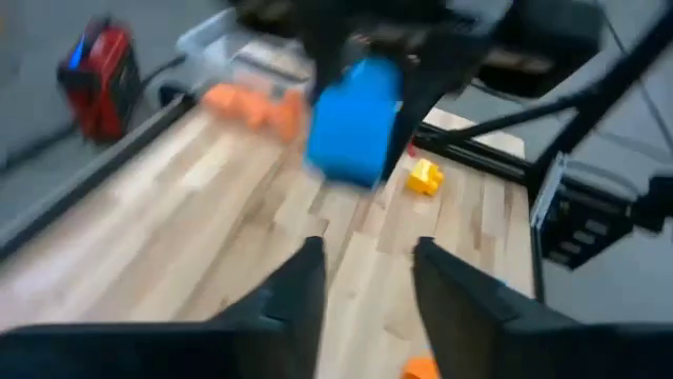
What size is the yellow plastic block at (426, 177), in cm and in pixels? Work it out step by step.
Real size: about 5.8 cm
Opposite edges: (413, 171), (439, 184)
Size in the image = sqrt((439 - 413)^2 + (184 - 171)^2) = 29 px
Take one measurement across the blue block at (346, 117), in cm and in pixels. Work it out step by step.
Real size: about 3.5 cm
Opposite edges: (314, 111), (392, 126)
Size in the image = sqrt((392 - 314)^2 + (126 - 111)^2) = 79 px
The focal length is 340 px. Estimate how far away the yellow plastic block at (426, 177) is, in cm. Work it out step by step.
Depth = focal length * real size / size in the image = 340 * 5.8 / 29 = 68.0 cm
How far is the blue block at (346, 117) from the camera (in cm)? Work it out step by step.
Depth = focal length * real size / size in the image = 340 * 3.5 / 79 = 15.1 cm
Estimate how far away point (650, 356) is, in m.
0.04
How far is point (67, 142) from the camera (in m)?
1.63
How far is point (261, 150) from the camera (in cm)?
66.6
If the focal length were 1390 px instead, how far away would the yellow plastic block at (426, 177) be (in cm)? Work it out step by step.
Depth = focal length * real size / size in the image = 1390 * 5.8 / 29 = 278.0 cm
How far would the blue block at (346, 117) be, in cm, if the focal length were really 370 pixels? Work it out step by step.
Depth = focal length * real size / size in the image = 370 * 3.5 / 79 = 16.4 cm
